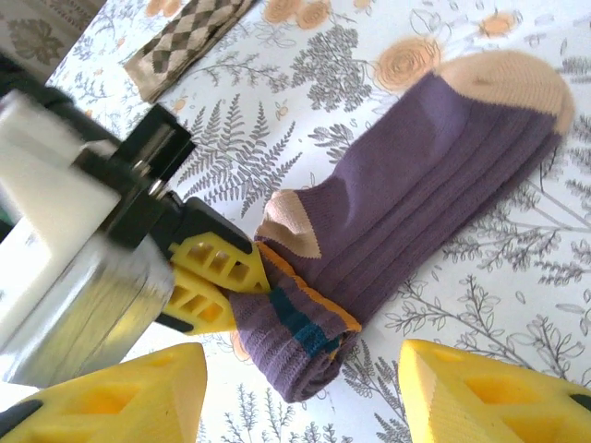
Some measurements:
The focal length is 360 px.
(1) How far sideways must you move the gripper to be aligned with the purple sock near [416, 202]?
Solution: Right by 6.0 centimeters.
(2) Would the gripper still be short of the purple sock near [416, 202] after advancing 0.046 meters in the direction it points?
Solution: Yep.
